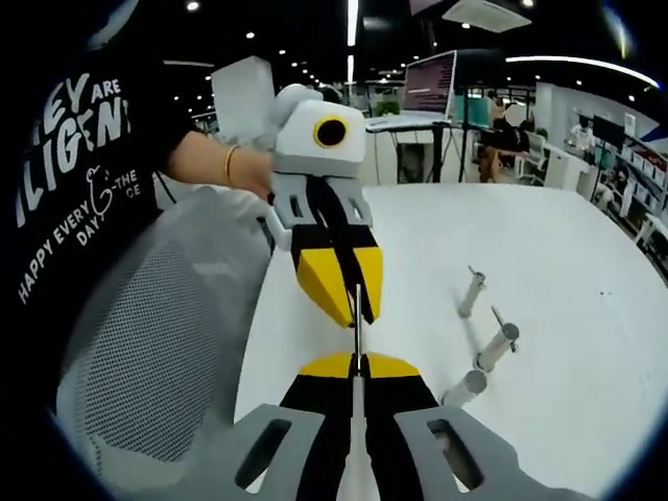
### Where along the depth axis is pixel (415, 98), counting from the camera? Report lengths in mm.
Looks like 643 mm.

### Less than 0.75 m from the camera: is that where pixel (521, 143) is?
nope

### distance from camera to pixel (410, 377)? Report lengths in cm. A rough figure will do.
That's 8 cm.

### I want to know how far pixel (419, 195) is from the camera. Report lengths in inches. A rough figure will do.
I'd say 20 in.

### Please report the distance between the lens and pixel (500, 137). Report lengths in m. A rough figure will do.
Its depth is about 1.61 m.

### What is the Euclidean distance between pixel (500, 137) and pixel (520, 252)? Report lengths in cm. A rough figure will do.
214 cm

